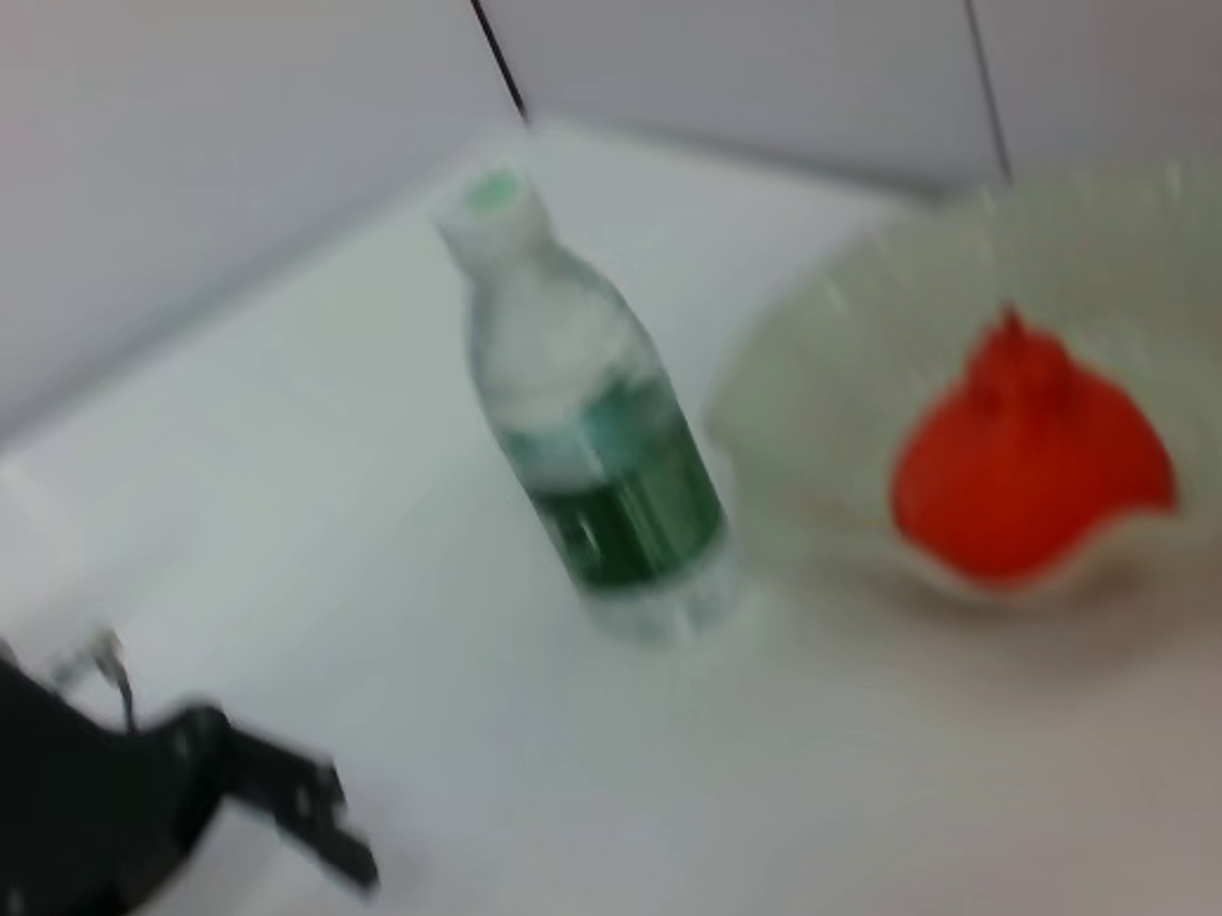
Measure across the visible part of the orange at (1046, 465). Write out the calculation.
Actual size ≈ 7.7 cm
Opposite edges: (963, 576), (1109, 382)
Size in the image = √((1109 - 963)² + (576 - 382)²) = 243 px
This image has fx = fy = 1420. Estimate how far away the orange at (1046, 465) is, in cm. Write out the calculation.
Distance = focal length · actual size / size in the image = 1420 · 7.7 / 243 = 45.0 cm
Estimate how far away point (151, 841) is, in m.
0.379
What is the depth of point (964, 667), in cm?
44.0
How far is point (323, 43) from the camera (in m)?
0.877
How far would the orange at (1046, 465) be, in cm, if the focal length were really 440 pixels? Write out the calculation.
Distance = focal length · actual size / size in the image = 440 · 7.7 / 243 = 13.9 cm
